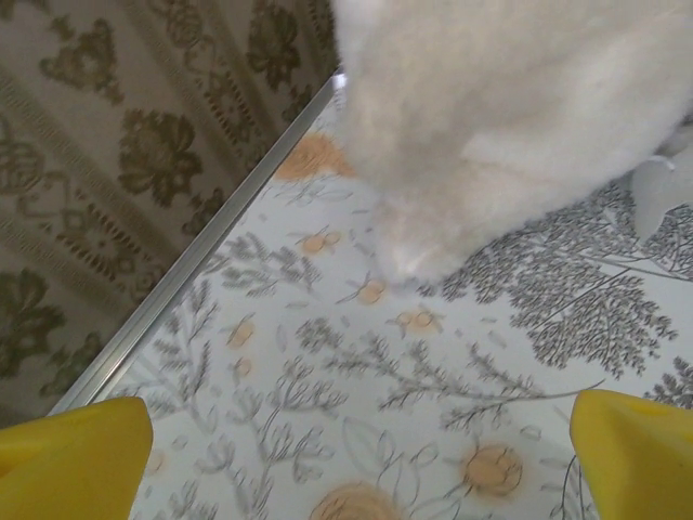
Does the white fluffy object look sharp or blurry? Blurry
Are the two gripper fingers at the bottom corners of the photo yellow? Yes, both gripper fingers are yellow.
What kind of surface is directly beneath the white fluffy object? A pale, plant-patterned surface
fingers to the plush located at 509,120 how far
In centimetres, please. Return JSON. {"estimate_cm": 11}
